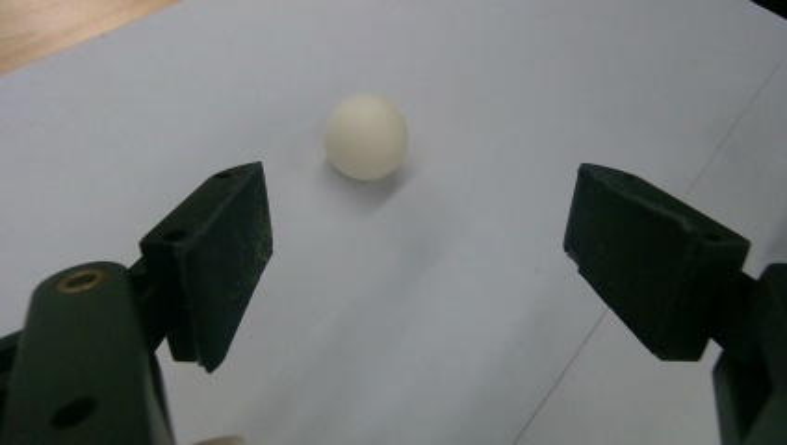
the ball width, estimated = 0.038 metres.
